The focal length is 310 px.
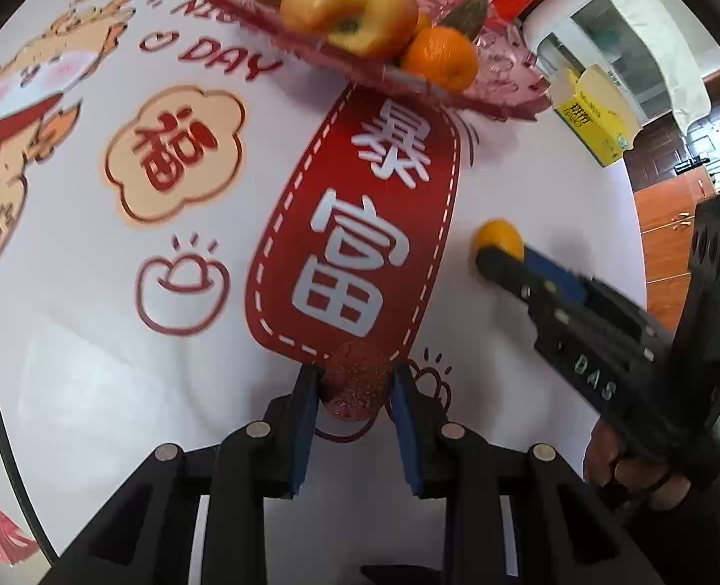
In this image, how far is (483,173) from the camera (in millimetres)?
208

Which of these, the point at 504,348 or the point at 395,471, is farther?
the point at 504,348

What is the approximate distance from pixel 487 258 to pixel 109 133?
0.231 meters

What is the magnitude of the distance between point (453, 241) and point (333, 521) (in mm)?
176

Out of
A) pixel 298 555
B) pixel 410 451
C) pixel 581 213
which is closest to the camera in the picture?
pixel 410 451

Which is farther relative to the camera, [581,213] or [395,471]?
[581,213]

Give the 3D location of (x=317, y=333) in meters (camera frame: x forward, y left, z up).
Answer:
(0.142, 0.020, -0.019)

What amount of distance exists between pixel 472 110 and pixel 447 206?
0.076m

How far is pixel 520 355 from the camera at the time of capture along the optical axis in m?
0.193

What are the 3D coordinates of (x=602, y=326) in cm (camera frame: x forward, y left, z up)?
(9.9, -10.2, -1.4)

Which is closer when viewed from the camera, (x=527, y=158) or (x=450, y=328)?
(x=450, y=328)

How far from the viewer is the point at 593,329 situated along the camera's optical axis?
3.85 inches

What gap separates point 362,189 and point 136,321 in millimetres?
135

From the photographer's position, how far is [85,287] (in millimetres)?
102

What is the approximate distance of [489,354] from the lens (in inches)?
7.12

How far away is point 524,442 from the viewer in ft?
0.605

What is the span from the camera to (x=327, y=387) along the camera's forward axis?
0.109 meters

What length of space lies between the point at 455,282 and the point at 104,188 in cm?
20.6

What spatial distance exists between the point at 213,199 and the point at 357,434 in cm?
13.6

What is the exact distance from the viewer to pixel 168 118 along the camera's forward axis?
0.128 metres

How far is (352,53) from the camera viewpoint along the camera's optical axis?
0.094 meters

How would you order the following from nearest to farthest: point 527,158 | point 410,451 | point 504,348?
1. point 410,451
2. point 504,348
3. point 527,158

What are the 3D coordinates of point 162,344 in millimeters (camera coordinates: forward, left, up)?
(114, 87, -23)
